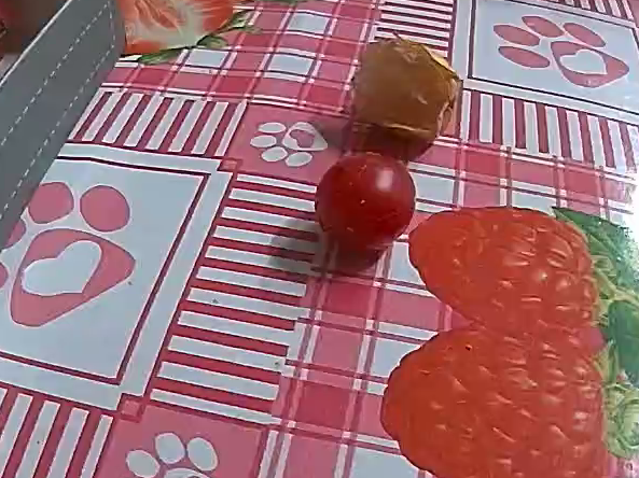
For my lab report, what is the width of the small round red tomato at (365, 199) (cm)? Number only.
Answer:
2.1
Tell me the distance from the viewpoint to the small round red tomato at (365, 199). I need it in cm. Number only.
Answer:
13.8
